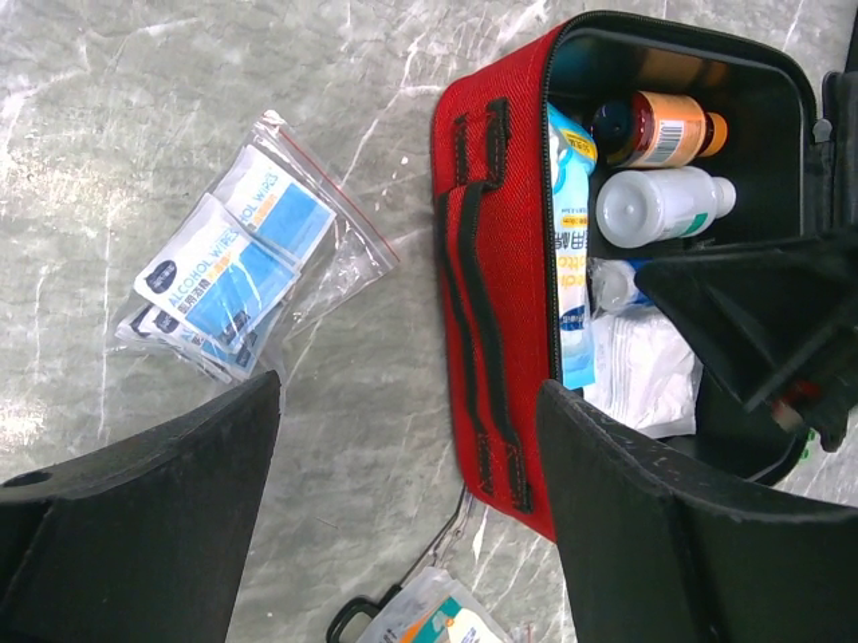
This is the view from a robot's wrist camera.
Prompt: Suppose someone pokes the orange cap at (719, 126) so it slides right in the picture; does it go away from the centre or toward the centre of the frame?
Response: Away from the centre.

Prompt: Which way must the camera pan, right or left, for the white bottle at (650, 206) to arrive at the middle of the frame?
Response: Right.

